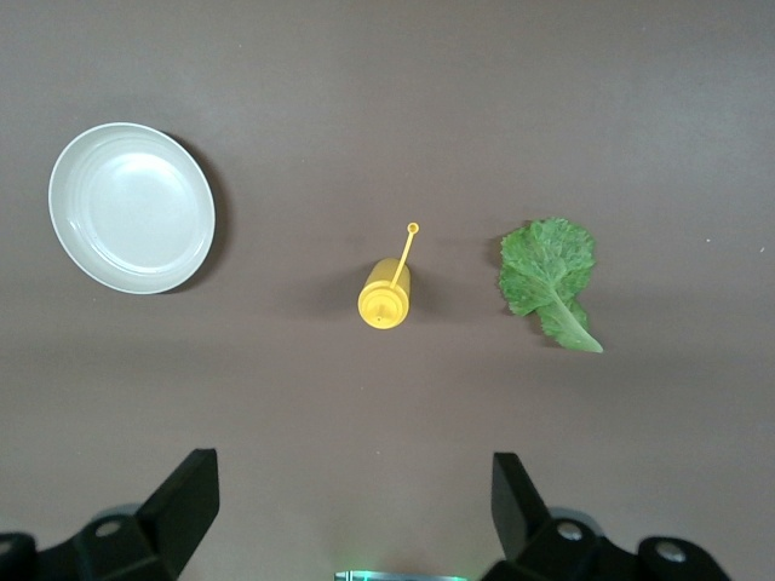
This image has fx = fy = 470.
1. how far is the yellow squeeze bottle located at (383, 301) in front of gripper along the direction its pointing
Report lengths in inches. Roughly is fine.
11 inches more.
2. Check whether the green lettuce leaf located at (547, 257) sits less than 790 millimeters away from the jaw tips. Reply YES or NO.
YES
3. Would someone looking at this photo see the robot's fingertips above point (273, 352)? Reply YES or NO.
NO.
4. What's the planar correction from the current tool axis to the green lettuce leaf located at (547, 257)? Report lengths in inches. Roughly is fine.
Move the gripper 8 inches to the right and 2 inches up.
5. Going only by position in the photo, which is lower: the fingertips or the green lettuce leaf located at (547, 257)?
In the photo, the fingertips appear lower than the green lettuce leaf located at (547, 257).
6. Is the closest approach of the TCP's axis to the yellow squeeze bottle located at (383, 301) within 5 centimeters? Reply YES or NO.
YES
